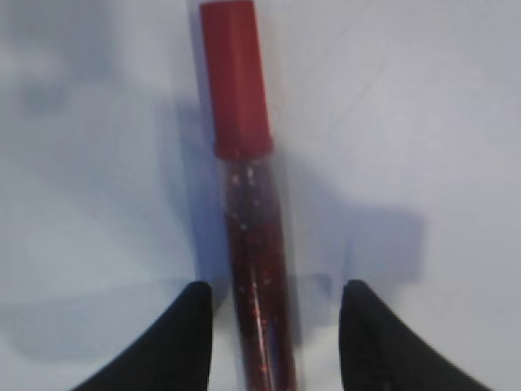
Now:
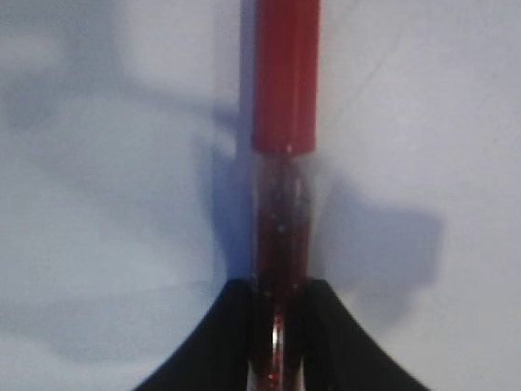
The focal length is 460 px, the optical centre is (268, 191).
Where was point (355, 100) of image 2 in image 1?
[344, 114]
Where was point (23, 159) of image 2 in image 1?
[27, 171]
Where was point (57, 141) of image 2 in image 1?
[60, 153]
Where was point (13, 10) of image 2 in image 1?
[19, 31]
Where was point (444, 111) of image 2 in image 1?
[429, 124]
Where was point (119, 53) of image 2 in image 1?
[119, 71]
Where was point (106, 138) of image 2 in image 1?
[106, 150]
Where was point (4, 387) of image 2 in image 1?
out of view
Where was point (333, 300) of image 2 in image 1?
on the gripper
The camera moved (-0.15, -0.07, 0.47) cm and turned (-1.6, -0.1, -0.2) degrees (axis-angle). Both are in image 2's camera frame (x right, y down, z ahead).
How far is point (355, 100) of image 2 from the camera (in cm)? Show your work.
Same point in image 1: (344, 114)
Lens distortion: small
Corrected for the turn = (344, 114) rotated by (1.6, 0.1, 0.2) degrees = (346, 101)
Shift in x = 346 - 355 = -9 px, too small to triangulate
Estimated depth ≈ 10.3 cm
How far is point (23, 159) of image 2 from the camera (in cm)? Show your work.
Same point in image 1: (27, 171)
Lens distortion: small
Corrected for the turn = (27, 171) rotated by (1.6, 0.1, 0.2) degrees = (28, 157)
Shift in x = 28 - 23 = 5 px, too small to triangulate
Estimated depth ≈ 10.4 cm
